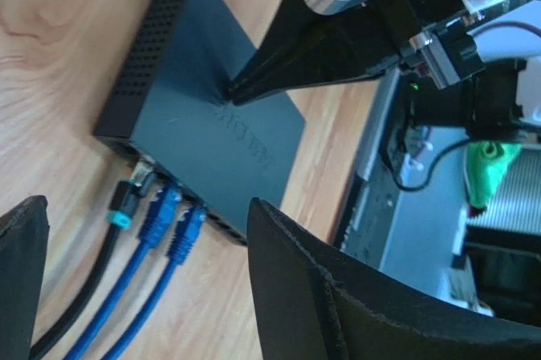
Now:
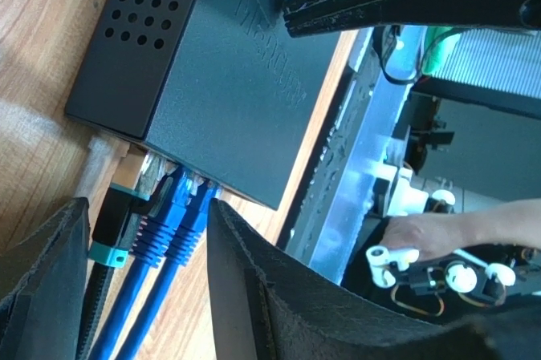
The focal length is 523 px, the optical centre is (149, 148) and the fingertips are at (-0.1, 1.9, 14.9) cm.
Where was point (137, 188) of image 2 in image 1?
[133, 179]
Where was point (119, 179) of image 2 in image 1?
[124, 176]
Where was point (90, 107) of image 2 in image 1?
[104, 128]
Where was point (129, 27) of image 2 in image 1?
[126, 88]
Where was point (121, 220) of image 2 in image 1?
[123, 196]
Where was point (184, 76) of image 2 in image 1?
[159, 116]
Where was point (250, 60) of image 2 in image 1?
[211, 119]
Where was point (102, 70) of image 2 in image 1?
[111, 110]
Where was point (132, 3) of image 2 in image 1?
[128, 77]
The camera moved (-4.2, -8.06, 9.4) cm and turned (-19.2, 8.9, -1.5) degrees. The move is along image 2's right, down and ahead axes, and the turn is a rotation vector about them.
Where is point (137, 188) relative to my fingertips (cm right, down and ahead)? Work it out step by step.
In image 1: (133, 179)
Lens distortion: small
With the camera's turn undone = (133, 179) rotated by (19.2, -8.9, 1.5) degrees = (49, -3)
Shift in y = -3 - 188 = -191 px
Pixels from centre = -3 - 148 = -151 px
Depth = (focal length × move down - pixels from centre × move ahead) / shift = (523 × (-8.06) - (-151) × 9.4) / (-191) = (-4215.38 - (-1419.4)) / (-191) = -2795.98 / (-191) = 14.6 cm
Right of the camera = (x - centre x) × depth / focal length = (137 - 149) × 14.6 / 523 = -0.3 cm
Down from the camera = (y - centre y) × depth / focal length = (188 - 148) × 14.6 / 523 = 1.1 cm
From the fingertips = (right, down, depth) - fingertips = (-0.3, 1.1, 14.6) - (-0.1, 1.9, 14.9) = (-0.2, -0.8, -0.3) cm
Is that point where the fingertips would close? yes
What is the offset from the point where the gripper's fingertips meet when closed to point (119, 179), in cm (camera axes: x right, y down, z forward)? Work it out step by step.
In image 1: (124, 176)
Lens distortion: small
With the camera's turn undone = (124, 176) rotated by (19.2, -8.9, 1.5) degrees = (39, -7)
Shift in y = -7 - 179 = -186 px
Pixels from centre = -7 - 148 = -155 px
Depth = (focal length × move down - pixels from centre × move ahead) / shift = (523 × (-8.06) - (-155) × 9.4) / (-186) = (-4215.38 - (-1457)) / (-186) = -2758.38 / (-186) = 14.8 cm
Right of the camera = (x - centre x) × depth / focal length = (119 - 149) × 14.8 / 523 = -0.8 cm
Down from the camera = (y - centre y) × depth / focal length = (179 - 148) × 14.8 / 523 = 0.9 cm
From the fingertips = (right, down, depth) - fingertips = (-0.8, 0.9, 14.8) - (-0.1, 1.9, 14.9) = (-0.7, -1.0, -0.1) cm
Is that point where the fingertips would close? maybe
